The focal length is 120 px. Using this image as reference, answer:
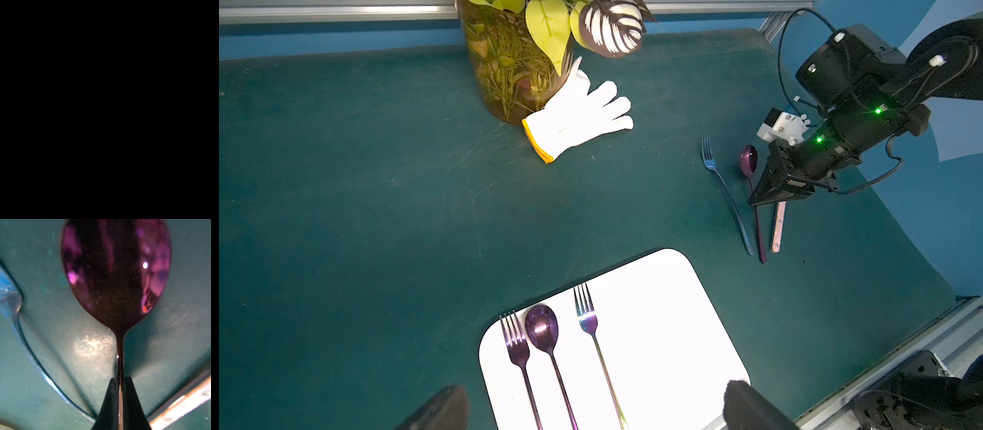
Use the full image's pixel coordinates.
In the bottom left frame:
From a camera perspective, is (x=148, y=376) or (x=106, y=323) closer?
(x=106, y=323)

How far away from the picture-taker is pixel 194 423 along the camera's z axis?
11.3cm

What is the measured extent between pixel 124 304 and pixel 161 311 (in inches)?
0.89

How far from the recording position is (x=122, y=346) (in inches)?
3.13

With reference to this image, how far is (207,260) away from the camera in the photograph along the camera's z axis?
0.165 feet

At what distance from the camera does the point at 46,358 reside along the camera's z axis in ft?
0.330

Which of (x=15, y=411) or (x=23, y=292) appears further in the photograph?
(x=15, y=411)

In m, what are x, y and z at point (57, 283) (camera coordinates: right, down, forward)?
(-0.026, -0.022, 0.069)

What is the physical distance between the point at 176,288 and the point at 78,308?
0.057 meters

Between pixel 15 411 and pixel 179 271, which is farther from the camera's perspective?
pixel 15 411

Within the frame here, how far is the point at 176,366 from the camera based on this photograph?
0.272 ft

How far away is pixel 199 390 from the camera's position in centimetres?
7.7

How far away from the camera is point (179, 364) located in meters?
0.082

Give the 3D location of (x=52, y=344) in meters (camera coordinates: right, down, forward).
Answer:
(-0.038, 0.013, 0.092)

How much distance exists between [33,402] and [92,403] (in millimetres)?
67

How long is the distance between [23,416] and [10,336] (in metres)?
0.121

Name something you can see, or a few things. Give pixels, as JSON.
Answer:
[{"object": "glossy purple metal spoon", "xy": [115, 270]}]

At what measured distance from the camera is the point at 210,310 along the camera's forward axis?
0.060 meters
